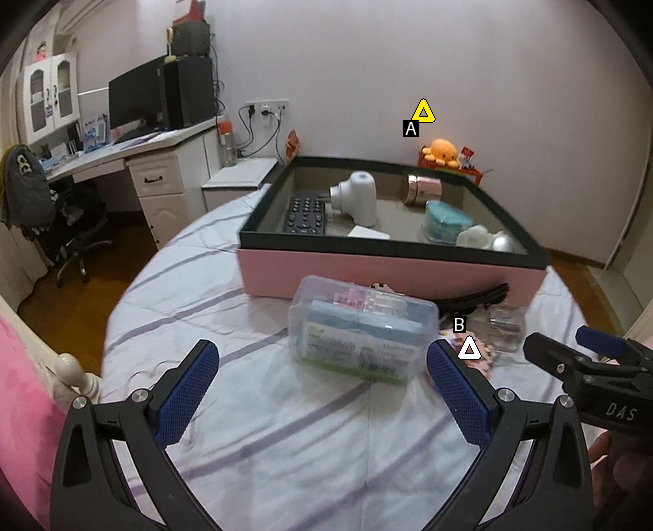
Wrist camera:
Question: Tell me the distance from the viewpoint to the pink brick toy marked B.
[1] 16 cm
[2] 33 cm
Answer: 1

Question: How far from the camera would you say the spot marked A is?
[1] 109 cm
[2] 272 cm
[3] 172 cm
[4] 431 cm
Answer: 1

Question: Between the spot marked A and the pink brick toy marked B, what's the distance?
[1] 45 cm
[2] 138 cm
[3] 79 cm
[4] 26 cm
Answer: 2

